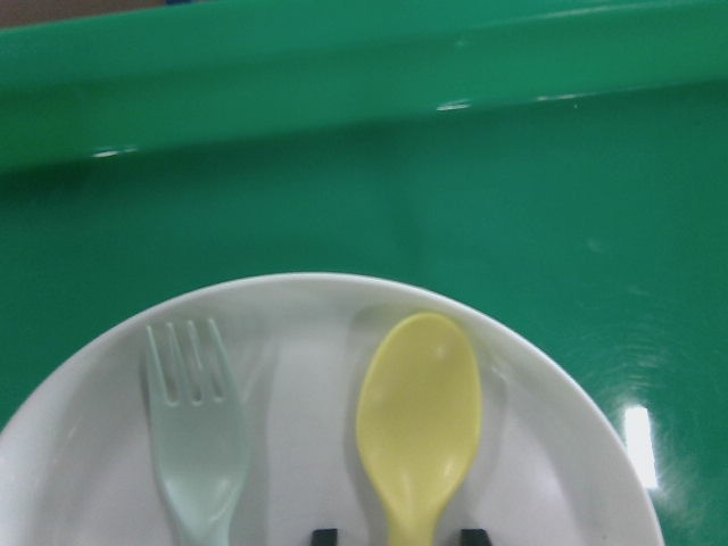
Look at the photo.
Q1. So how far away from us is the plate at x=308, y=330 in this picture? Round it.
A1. 15 cm

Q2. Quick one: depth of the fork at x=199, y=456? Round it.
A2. 14 cm

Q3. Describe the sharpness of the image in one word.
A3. Soft

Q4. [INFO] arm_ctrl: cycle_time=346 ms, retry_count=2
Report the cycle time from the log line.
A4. The cycle time is 346 ms.

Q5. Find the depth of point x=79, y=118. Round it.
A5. 13 cm

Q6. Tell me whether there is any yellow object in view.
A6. Yes, there is a yellow object in view.

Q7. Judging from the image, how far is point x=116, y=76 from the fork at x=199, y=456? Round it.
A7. 10 cm

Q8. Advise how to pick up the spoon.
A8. Grip it gently by its narrow handle and lift it straight up.

